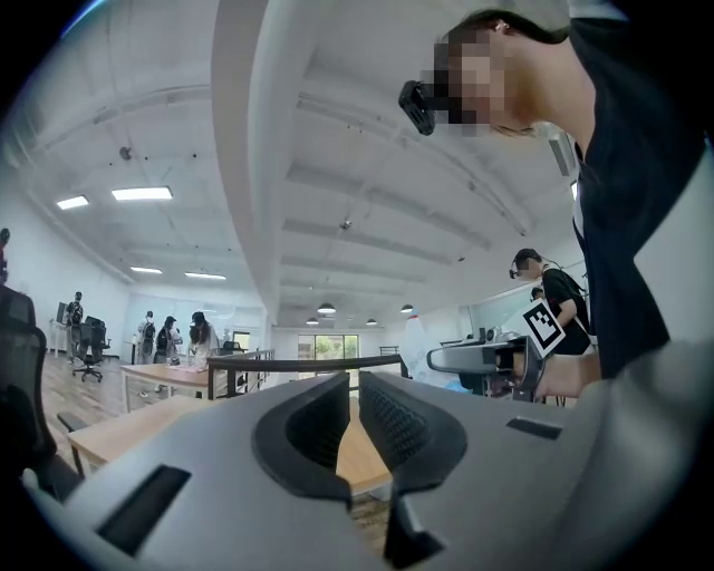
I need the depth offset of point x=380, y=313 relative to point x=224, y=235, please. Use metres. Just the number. 3.77
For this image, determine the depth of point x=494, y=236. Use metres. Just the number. 4.15
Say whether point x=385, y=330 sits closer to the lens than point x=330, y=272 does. no
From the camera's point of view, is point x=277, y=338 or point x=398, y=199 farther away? point x=277, y=338
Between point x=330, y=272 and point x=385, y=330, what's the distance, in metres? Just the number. 3.68
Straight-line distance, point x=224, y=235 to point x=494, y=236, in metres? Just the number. 7.67
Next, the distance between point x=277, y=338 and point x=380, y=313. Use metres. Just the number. 4.58
